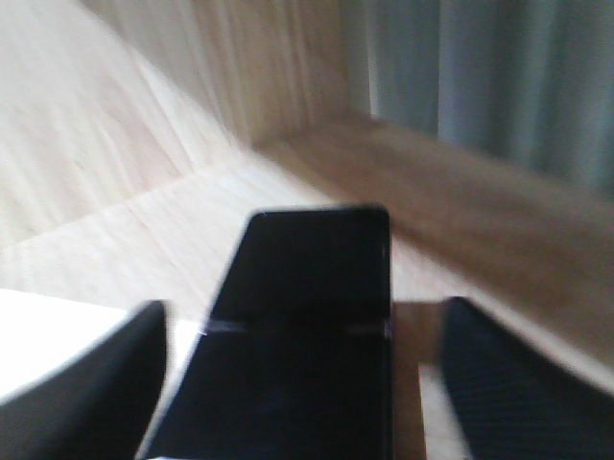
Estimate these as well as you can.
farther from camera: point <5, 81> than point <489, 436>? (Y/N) Y
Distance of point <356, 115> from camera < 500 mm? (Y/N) Y
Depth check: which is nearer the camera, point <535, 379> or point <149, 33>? point <535, 379>
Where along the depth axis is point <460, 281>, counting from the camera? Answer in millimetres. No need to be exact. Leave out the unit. 215
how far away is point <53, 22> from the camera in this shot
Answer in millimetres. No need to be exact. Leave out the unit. 249
